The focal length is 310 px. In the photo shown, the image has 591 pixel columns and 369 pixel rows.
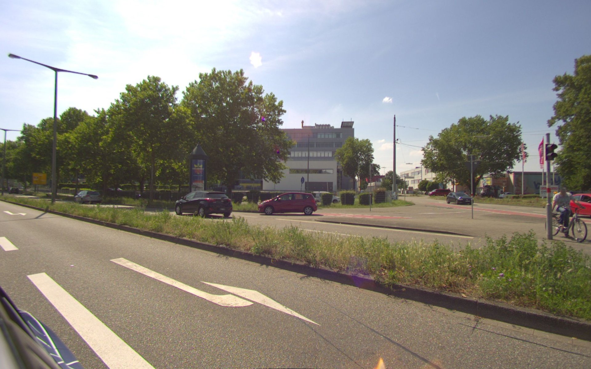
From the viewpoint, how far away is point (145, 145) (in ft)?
101

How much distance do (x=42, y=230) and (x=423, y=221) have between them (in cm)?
1701

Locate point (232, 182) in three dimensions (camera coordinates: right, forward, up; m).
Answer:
(-6.44, 33.74, 0.10)

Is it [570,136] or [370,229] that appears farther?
[570,136]

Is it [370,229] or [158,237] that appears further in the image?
[370,229]

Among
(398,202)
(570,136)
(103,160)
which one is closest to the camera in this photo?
(398,202)

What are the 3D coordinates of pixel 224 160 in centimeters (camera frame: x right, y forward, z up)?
(-693, 3204, 227)

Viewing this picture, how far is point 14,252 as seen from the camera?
7152mm

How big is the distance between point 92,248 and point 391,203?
94.5 ft

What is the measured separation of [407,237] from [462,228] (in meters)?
4.05

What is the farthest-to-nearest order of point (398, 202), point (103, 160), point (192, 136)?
point (103, 160)
point (398, 202)
point (192, 136)

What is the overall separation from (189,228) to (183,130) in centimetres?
2352

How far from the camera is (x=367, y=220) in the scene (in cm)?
1720

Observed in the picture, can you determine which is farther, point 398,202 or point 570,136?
point 570,136

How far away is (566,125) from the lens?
50.0 metres

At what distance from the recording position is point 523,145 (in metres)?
65.1

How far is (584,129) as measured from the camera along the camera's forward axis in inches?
1813

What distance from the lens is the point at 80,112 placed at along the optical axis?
5082cm

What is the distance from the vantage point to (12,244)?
27.8ft

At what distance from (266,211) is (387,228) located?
920cm

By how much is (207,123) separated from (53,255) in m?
31.1

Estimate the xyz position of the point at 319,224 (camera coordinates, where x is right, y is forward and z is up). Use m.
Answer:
(1.33, 14.26, -1.85)

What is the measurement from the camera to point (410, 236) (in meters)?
10.5
